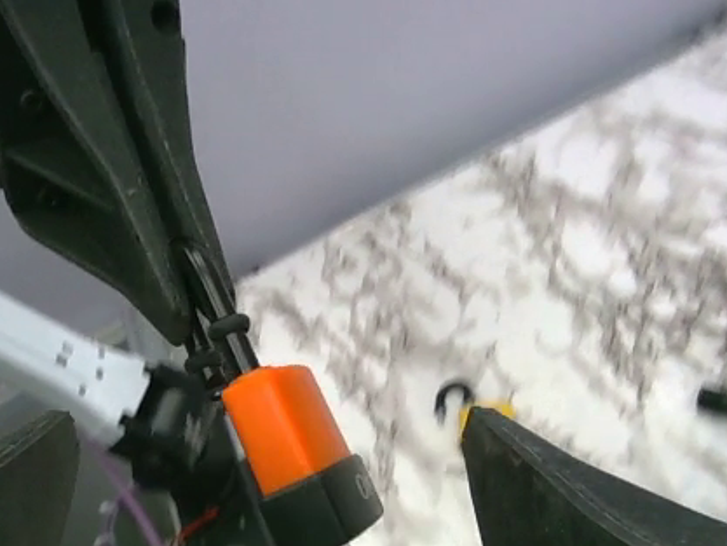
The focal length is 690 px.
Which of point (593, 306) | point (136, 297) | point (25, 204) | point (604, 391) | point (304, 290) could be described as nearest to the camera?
point (136, 297)

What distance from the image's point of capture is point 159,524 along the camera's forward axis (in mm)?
600

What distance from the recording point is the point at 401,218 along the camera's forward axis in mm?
799

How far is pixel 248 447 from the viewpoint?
5.79 inches

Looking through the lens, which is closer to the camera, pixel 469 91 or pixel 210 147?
pixel 210 147

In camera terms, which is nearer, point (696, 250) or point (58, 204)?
point (58, 204)

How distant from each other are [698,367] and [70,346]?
49.7 cm

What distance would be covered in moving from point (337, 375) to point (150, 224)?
51.5cm

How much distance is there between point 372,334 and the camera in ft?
2.271

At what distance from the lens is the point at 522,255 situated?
70.9 centimetres

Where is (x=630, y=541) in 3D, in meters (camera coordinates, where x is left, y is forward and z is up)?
(-0.030, 0.077, -0.030)

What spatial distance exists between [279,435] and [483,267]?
586 mm

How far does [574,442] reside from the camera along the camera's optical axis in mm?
556

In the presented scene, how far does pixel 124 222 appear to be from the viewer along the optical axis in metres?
0.178

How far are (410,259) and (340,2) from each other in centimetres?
26.9

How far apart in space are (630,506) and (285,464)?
0.075m

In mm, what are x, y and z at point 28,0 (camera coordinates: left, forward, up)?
(79, 159, 64)

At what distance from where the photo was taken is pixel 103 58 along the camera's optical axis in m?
0.175

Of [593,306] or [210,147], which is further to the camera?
[210,147]

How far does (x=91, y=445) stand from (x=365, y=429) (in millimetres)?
297

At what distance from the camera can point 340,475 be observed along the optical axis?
14.5cm

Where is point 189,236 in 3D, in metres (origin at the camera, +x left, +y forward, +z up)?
(0.044, 0.171, 0.009)

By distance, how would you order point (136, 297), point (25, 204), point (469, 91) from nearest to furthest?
1. point (136, 297)
2. point (25, 204)
3. point (469, 91)
